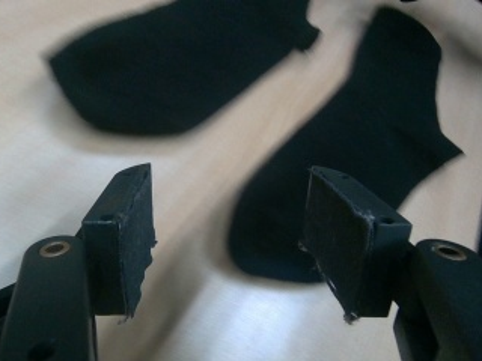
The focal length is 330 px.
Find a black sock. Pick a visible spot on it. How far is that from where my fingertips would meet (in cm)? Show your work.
Where the fingertips would meet: pixel (228, 202), depth ≈ 11.4 cm
Black sock: pixel (372, 137), depth ≈ 20.8 cm
Forward = object depth − fingertip depth = 20.8 − 11.4 = 9.4 cm
Right of the fingertips ≈ 10.0 cm
Down from the fingertips ≈ -3.5 cm
Distance = √(forward² + right² + down²) = √(9.4² + 10.0² + (-3.5)²) = 14.2 cm
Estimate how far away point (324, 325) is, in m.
0.15
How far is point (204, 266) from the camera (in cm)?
14.5
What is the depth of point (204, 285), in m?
0.14
